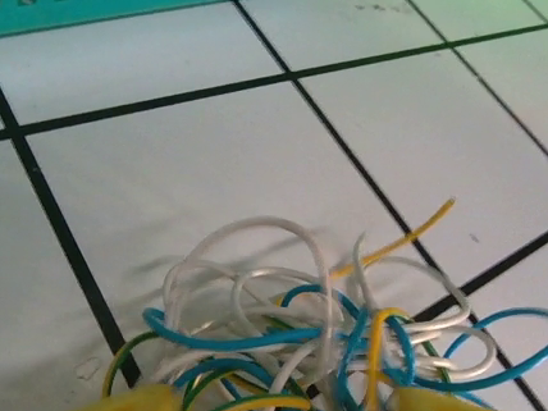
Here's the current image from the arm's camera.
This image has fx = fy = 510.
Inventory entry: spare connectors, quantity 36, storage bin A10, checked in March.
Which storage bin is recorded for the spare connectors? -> Bin A10.
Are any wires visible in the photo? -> Yes, there are.
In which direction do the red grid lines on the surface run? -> The grid lines are black, not red; they run in two crossing directions.
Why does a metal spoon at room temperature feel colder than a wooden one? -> Metal conducts heat away from the hand faster than wood does.
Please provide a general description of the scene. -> A tangle of white, blue, yellow and green wires lies on a white surface marked with a grid of black lines. Blurry yellow shapes, probably the tips of the gripper, appear at the bottom edge, and part of a teal object is visible at the upper left.
Guess how far pixel (18, 150) is from the lens. [centimetres] -> Pixel (18, 150) sits about 13.8cm away.
For this image, is the white tiled table at (187, 149) less than 8.7cm away from the camera? Answer yes or no. -> no
